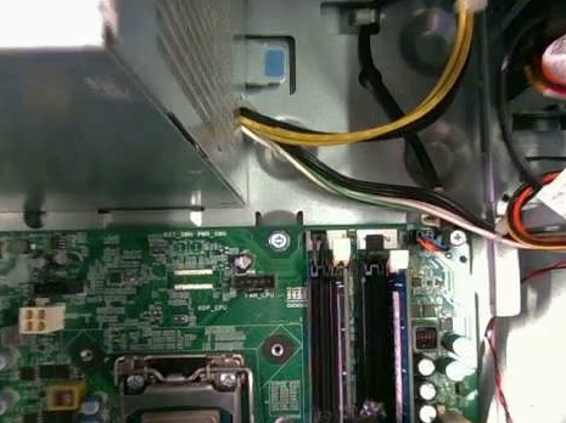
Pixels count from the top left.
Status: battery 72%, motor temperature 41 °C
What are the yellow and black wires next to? The grey metal box
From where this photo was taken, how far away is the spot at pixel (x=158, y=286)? 19.4 centimeters.
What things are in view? Circuit board, metal box, wires, memory slots, CPU socket, screws
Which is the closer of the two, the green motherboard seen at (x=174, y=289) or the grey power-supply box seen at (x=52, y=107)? The grey power-supply box.
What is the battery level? The battery level is 72%.
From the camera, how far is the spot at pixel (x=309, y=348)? 18.6 centimeters.
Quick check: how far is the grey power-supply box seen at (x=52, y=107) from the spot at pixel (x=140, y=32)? 2.0 centimeters.
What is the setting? It is the inside of an open metal computer case.
